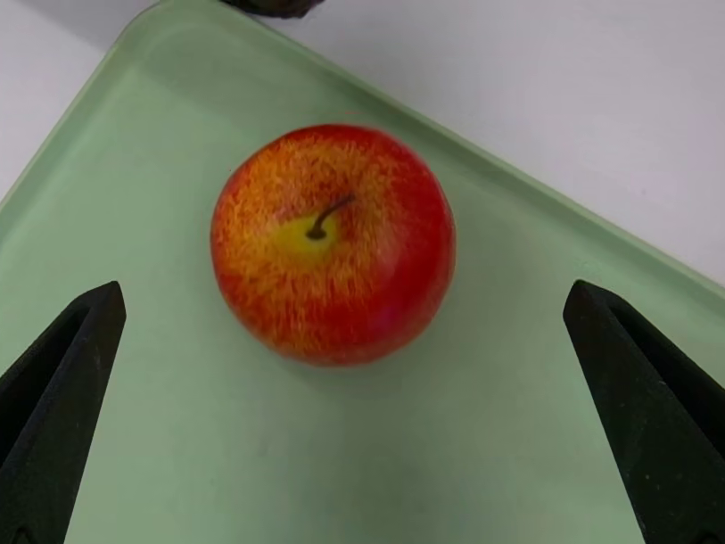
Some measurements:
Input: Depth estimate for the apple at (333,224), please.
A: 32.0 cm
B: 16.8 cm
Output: B
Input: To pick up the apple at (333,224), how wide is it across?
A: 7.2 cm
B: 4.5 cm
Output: A
